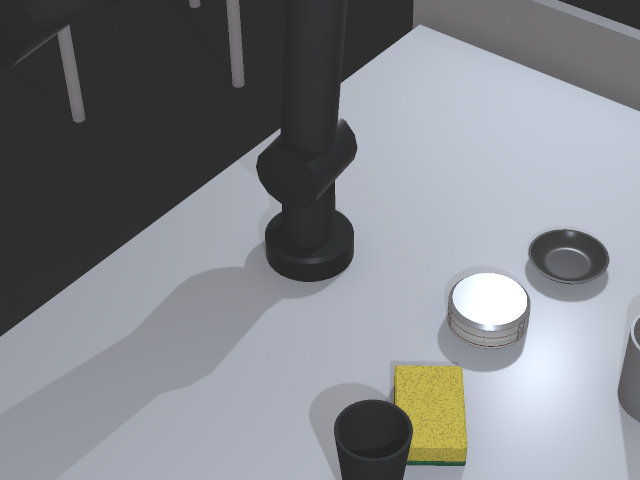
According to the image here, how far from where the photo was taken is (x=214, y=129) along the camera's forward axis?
2822mm

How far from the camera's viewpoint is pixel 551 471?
1.177 m

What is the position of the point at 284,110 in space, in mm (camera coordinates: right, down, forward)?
(-36, -130, 1256)

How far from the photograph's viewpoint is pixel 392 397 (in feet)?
4.093

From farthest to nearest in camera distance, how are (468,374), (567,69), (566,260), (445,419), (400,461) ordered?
(567,69) → (566,260) → (468,374) → (445,419) → (400,461)

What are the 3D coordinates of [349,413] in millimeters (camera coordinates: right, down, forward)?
(26, 154, 1111)

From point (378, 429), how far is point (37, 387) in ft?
1.192

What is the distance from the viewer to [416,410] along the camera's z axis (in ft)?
3.925

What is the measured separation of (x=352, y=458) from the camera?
3.515 feet

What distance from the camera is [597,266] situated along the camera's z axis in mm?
1374

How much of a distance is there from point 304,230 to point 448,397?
0.836ft

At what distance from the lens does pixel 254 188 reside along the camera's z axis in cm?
149.5

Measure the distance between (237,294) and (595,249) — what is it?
0.398 m

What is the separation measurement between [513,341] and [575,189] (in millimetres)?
274

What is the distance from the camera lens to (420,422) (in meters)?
1.185

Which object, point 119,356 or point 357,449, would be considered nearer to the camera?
point 357,449

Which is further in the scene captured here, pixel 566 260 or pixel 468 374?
pixel 566 260
